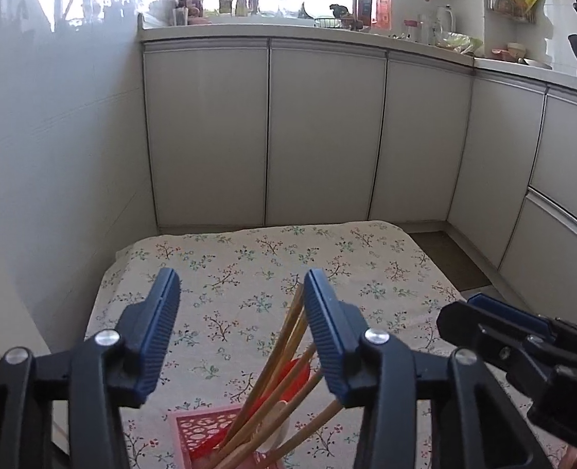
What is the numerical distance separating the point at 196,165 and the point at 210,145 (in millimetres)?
81

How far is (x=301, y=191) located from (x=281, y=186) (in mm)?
73

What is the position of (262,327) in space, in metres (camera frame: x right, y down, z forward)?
(-0.034, 0.134, 0.442)

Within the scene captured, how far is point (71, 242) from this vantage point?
1.546ft

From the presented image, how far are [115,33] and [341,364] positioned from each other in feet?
2.663

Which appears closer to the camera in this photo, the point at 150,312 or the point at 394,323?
the point at 150,312

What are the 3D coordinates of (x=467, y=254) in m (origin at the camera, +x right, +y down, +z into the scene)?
(0.743, 0.100, 1.160)

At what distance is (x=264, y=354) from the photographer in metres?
0.402

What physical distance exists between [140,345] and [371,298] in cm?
48.6

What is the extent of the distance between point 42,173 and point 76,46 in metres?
0.254

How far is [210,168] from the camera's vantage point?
0.988m

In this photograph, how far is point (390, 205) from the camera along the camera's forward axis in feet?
3.837

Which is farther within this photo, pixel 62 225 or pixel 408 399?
pixel 62 225

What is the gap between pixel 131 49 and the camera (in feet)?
2.220

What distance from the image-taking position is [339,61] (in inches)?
34.21

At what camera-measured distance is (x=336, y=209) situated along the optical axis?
1.137 meters

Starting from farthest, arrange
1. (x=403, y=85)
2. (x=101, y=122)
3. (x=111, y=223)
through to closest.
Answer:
(x=403, y=85), (x=111, y=223), (x=101, y=122)

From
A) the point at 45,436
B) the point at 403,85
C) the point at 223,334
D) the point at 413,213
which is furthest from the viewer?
the point at 413,213

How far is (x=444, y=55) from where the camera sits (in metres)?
0.887

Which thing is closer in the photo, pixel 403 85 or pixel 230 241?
pixel 230 241

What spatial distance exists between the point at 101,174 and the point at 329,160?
2.333 feet

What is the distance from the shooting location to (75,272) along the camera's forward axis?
48.1 centimetres

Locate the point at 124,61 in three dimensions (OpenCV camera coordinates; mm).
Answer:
(-409, -439, 644)
